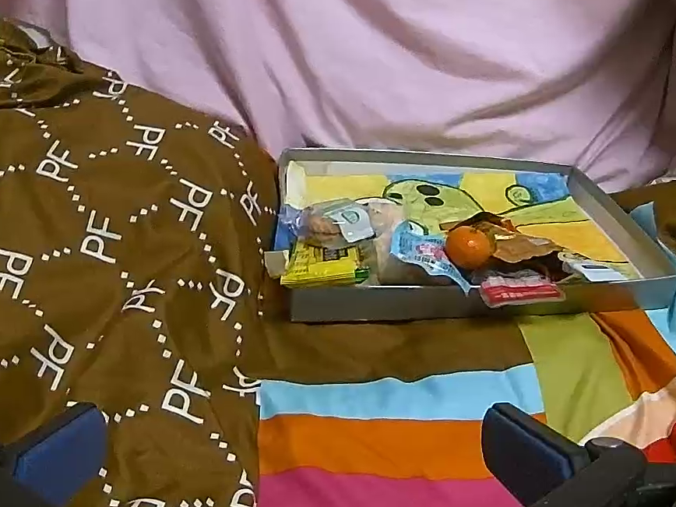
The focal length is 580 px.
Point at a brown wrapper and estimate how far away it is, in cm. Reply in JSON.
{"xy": [529, 248], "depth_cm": 43.2}
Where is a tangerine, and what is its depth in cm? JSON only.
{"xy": [470, 244], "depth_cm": 43.3}
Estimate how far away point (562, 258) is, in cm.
42.7
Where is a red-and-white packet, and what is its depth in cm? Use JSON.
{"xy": [517, 293], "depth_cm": 40.4}
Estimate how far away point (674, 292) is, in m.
0.44
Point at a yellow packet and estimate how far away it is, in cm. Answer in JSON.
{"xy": [318, 268], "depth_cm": 40.3}
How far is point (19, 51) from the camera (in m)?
0.49
